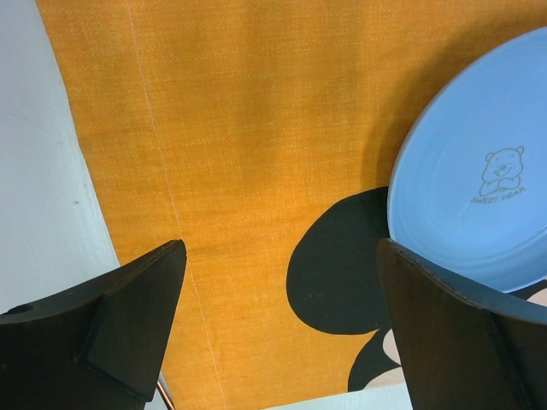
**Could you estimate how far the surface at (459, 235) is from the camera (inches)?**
Depth: 10.6 in.

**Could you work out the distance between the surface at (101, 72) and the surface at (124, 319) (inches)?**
I get 6.0 in.

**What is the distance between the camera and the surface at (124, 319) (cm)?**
The surface at (124, 319) sits about 9.4 cm away.

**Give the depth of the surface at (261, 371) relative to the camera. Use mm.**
It's roughly 310 mm from the lens.

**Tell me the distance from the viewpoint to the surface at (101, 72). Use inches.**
It's about 7.3 in away.

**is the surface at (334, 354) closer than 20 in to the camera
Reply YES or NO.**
YES

